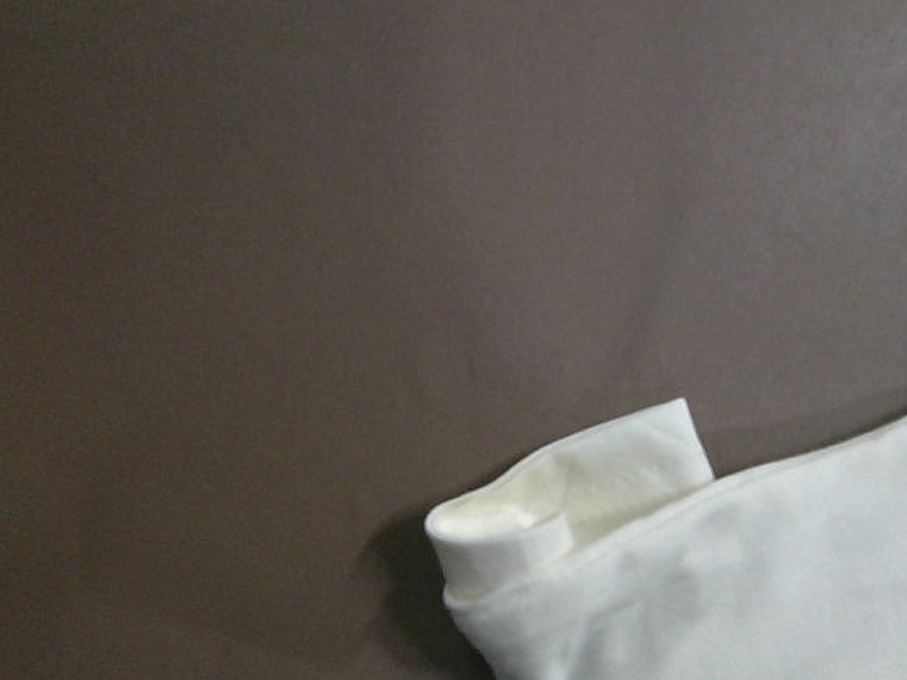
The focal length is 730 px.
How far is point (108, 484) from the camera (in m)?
0.153
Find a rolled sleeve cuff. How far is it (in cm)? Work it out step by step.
Position in the image: (562, 498)
Opposite edges: (439, 561), (695, 430)
Apparent span = sqrt((695 - 439)^2 + (561 - 430)^2) = 288 px
Real span ≈ 6.2 cm
Distance = focal length * real span / apparent span = 730 * 6.2 / 288 = 15.7 cm
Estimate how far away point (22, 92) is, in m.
0.152
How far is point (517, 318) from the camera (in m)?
0.161
